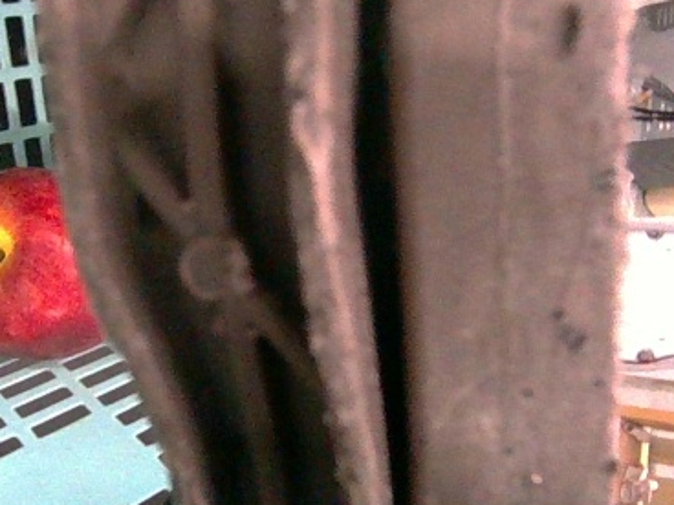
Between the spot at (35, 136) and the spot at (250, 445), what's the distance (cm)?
approx. 12.2cm
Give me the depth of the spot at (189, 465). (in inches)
approx. 2.5in
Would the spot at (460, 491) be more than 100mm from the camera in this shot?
no
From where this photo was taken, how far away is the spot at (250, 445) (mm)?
approx. 63mm
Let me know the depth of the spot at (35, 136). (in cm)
approx. 16.0cm
